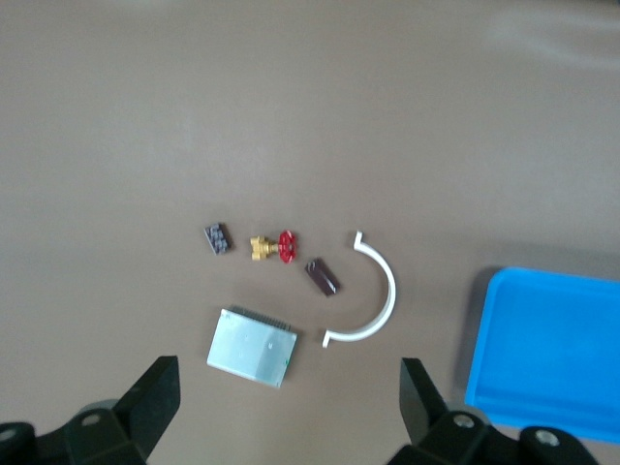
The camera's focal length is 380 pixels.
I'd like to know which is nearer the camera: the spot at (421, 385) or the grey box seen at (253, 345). spot at (421, 385)
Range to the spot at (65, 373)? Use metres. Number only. 0.682
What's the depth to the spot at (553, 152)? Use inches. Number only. 23.2
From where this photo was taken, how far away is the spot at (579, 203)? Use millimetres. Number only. 597
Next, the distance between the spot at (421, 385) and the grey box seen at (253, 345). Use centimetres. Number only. 52.5
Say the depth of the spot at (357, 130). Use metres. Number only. 0.602
